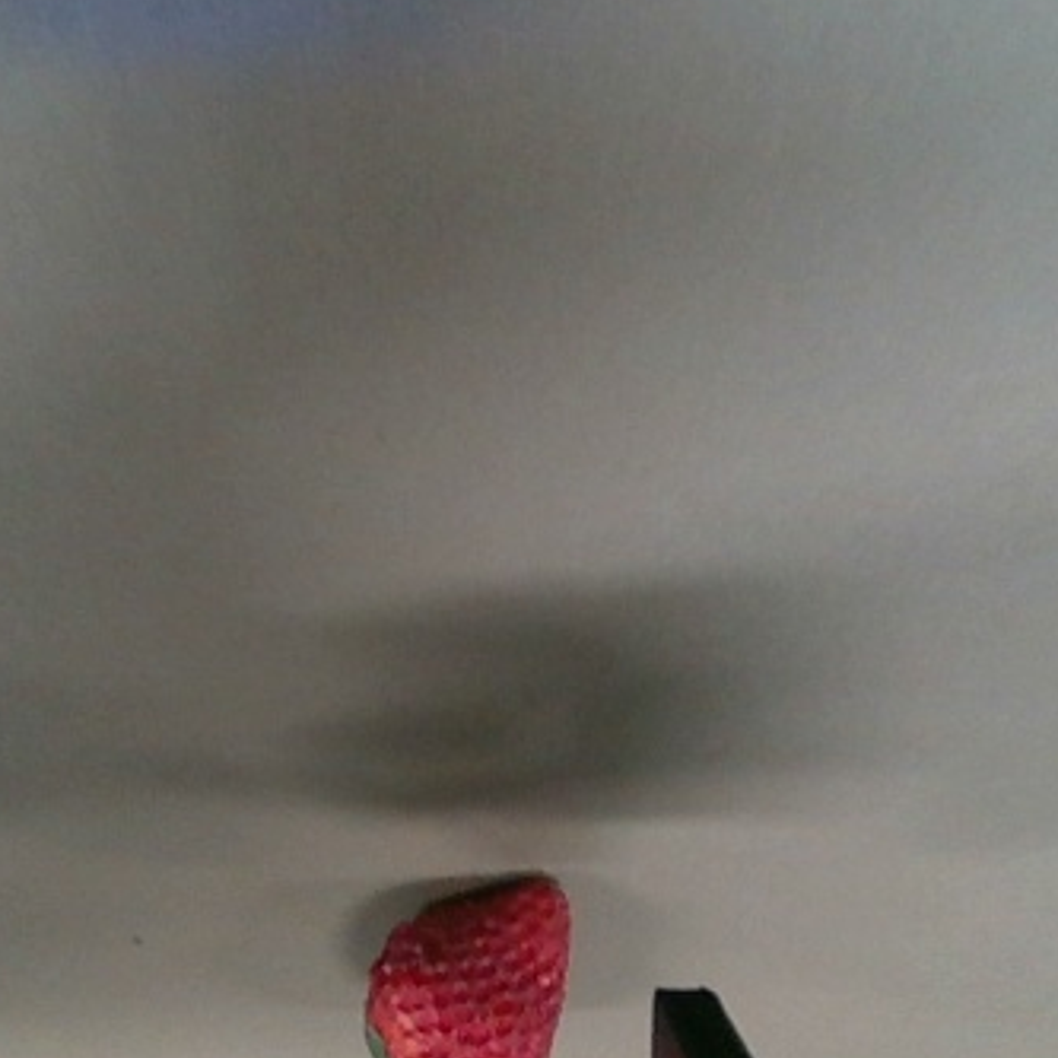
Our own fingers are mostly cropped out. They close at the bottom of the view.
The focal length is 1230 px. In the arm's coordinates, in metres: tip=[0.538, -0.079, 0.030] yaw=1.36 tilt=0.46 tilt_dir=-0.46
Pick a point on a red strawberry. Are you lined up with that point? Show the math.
Red strawberry: pixel (468, 973)
Where the gripper would land: (330, 816)
Offset right in the picture ≈ 0.023 m
Offset up in the picture ≈ -0.015 m
Picture right, in the arm's axes = (cos(yaw), sin(yaw)) = (cos(1.36), sin(1.36)) = (0.209, 0.978)
Picture up, in the arm's axes = (-sin(yaw), cos(yaw)) = (-0.978, 0.209)
Move = offset right · picture right + offset up · picture up = 0.023 · (0.209, 0.978) + (-0.015) · (-0.978, 0.209) = (0.019, 0.019) m
Target = tip + move = (0.538, -0.079) + (0.019, 0.019) = (0.557, -0.060) m
Length of the move = √(0.019² + 0.019²) = 0.027 m
Lined up (within 0.02 m)? 0.027 ≥ 0.02, so no
